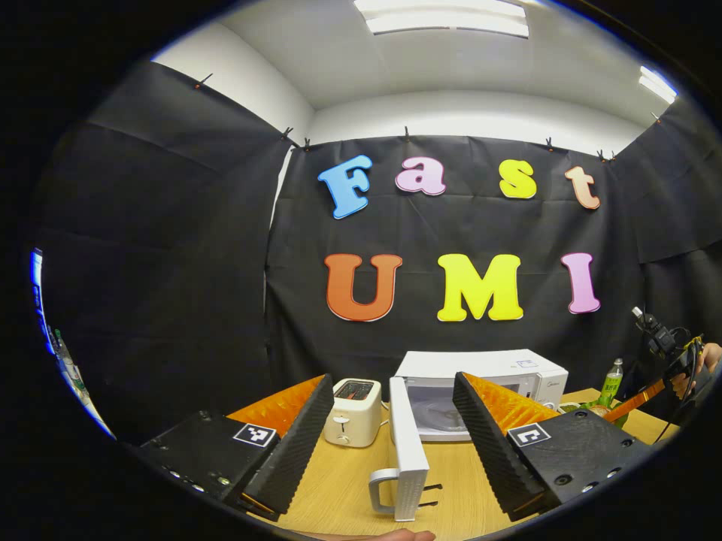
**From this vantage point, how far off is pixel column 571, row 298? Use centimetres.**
67.4 centimetres

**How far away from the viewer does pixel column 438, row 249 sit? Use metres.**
0.907 metres

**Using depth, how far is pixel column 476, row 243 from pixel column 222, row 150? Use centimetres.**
116.5 centimetres

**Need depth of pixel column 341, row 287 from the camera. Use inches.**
37.9 inches

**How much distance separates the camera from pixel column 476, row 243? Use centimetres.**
86.7 centimetres

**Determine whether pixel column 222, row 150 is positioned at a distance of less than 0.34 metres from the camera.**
nope

